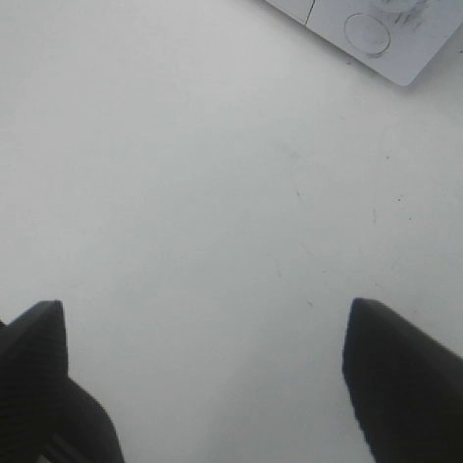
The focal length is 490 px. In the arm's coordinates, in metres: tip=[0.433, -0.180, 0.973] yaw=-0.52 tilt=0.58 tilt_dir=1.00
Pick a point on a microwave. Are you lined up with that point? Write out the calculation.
Microwave: at (392, 30)
Going straight down, the gripper lands at: (184, 324)
Error right in the picture ≈ 0.141 m
Error up in the picture ≈ 0.198 m
Picture right, in the arm's axes = (cos(yaw), sin(yaw)) = (cos(-0.52), sin(-0.52)) = (0.868, -0.497)
Picture up, in the arm's axes = (-sin(yaw), cos(yaw)) = (0.497, 0.868)
Move = error right × picture right + error up × picture up = 0.141 × (0.868, -0.497) + 0.198 × (0.497, 0.868) = (0.221, 0.102) m
Goal = tip + move = (0.433, -0.180) + (0.221, 0.102) = (0.654, -0.078) m
Distance to move = √(0.221² + 0.102²) = 0.243 m
Lined up (within 0.02 m)? 0.243 ≥ 0.02, so no
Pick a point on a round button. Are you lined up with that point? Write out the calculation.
Round button: at (366, 33)
Going straight down, the gripper lands at: (184, 324)
Error right in the picture ≈ 0.130 m
Error up in the picture ≈ 0.206 m
Picture right, in the arm's axes = (cos(yaw), sin(yaw)) = (cos(-0.52), sin(-0.52)) = (0.868, -0.497)
Picture up, in the arm's axes = (-sin(yaw), cos(yaw)) = (0.497, 0.868)
Move = error right × picture right + error up × picture up = 0.130 × (0.868, -0.497) + 0.206 × (0.497, 0.868) = (0.215, 0.114) m
Goal = tip + move = (0.433, -0.180) + (0.215, 0.114) = (0.648, -0.066) m
Distance to move = √(0.215² + 0.114²) = 0.243 m
Lined up (within 0.02 m)? 0.243 ≥ 0.02, so no
